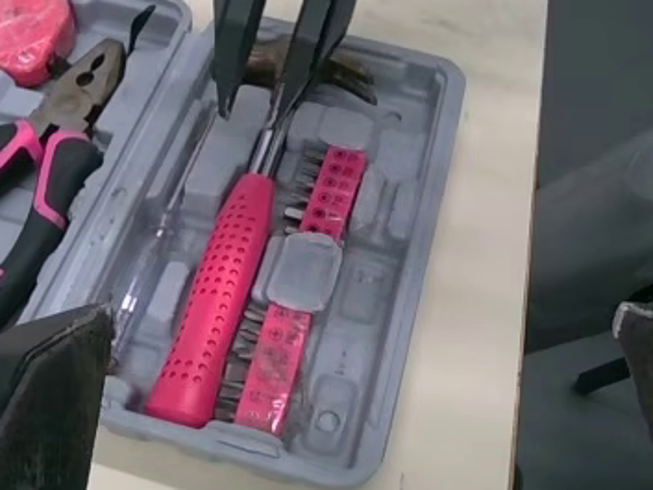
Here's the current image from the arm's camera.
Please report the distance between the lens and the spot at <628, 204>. 42.0 centimeters
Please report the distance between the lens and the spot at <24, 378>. 7.1 centimeters
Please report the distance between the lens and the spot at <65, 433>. 8.1 centimeters
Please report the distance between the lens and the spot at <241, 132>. 30.2 centimeters
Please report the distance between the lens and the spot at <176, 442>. 22.8 centimeters
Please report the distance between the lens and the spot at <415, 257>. 27.9 centimeters
